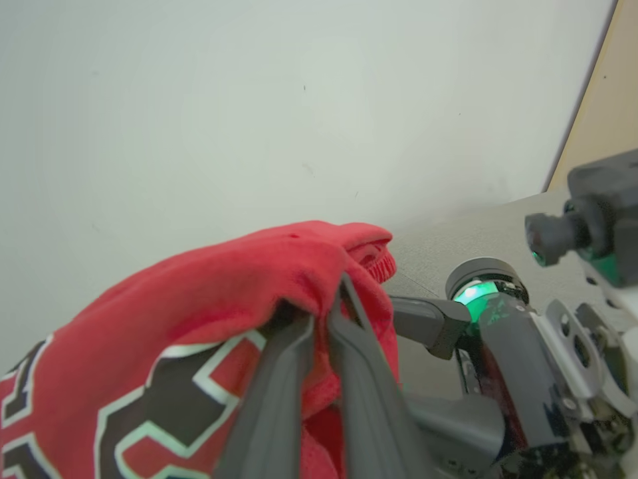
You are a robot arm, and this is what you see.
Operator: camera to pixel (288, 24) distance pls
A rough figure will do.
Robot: 61 centimeters
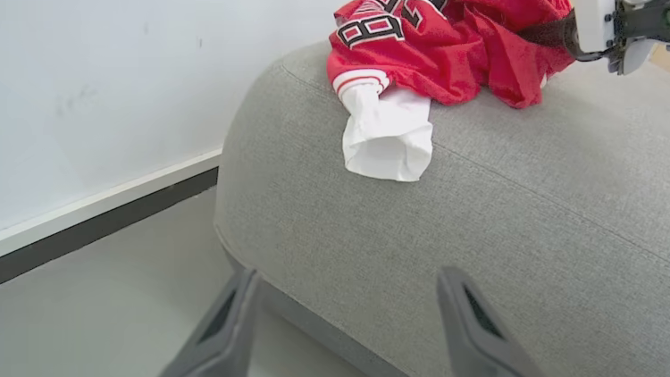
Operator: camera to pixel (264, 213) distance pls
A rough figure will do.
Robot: 45 centimeters
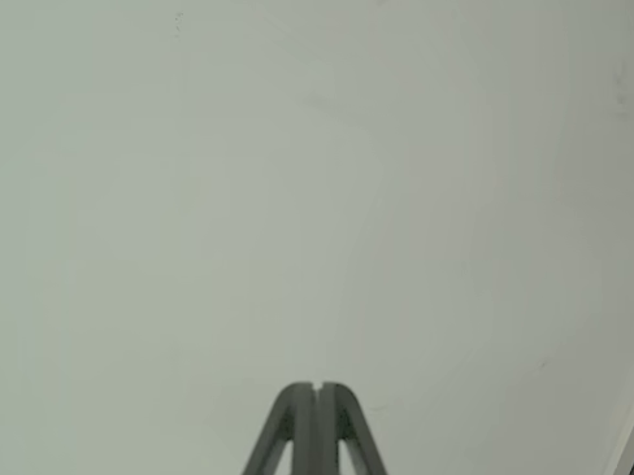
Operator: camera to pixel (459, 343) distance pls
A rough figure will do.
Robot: 69 centimeters
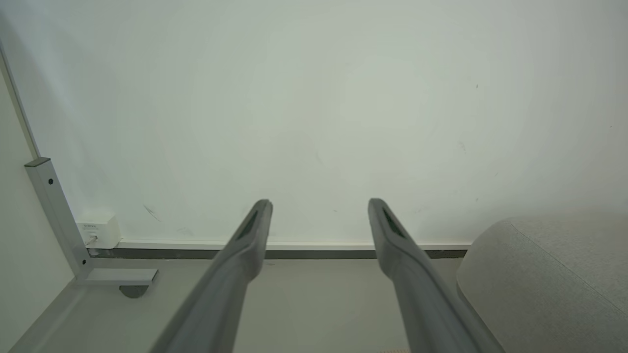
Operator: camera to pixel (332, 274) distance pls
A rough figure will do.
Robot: 77 centimeters
